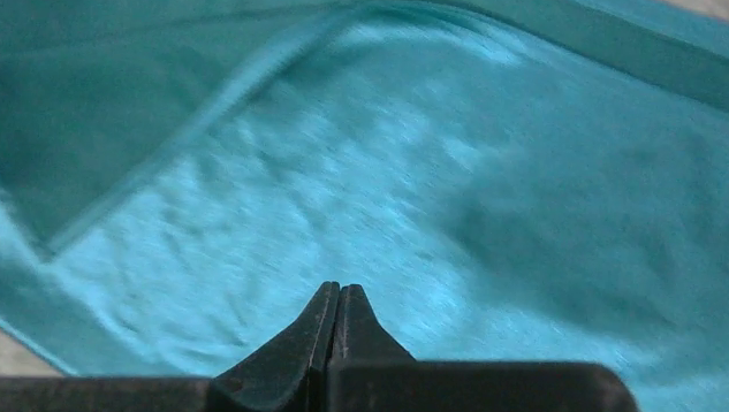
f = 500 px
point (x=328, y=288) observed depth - 13.9 centimetres.
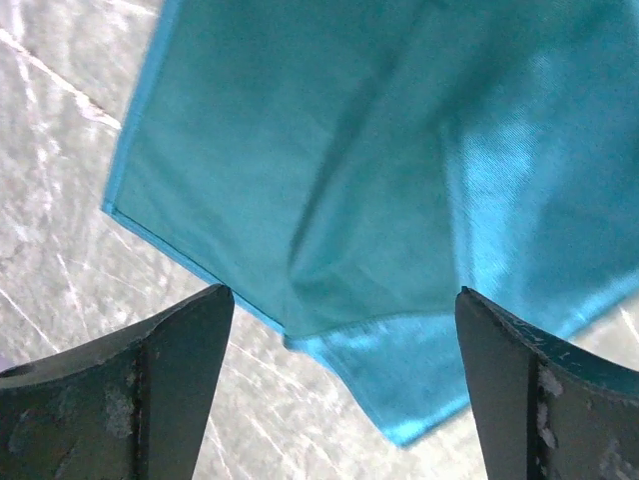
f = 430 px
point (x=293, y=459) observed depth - 33.6 centimetres.
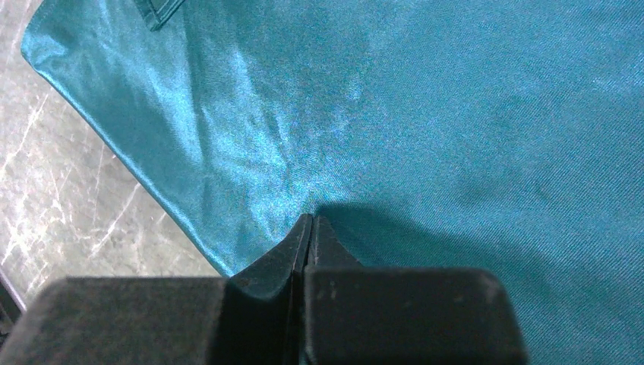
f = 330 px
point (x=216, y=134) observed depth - 17.8 centimetres.
